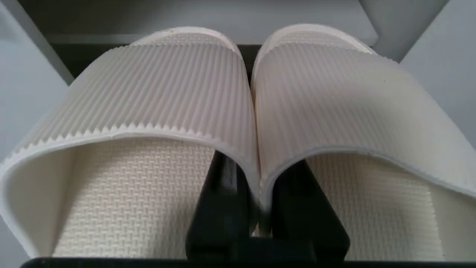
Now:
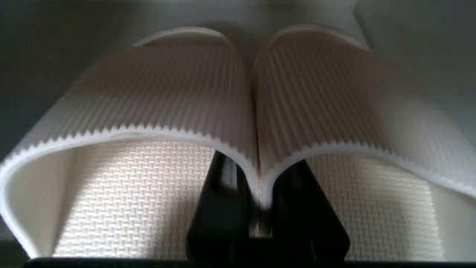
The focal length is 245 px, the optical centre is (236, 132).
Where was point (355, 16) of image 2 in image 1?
out of view
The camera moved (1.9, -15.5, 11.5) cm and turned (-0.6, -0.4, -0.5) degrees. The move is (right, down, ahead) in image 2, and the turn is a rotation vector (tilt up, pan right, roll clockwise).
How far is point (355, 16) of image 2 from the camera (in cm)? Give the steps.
Same point in image 1: out of view, so can't triangulate
Depth by eye: about 26.5 cm
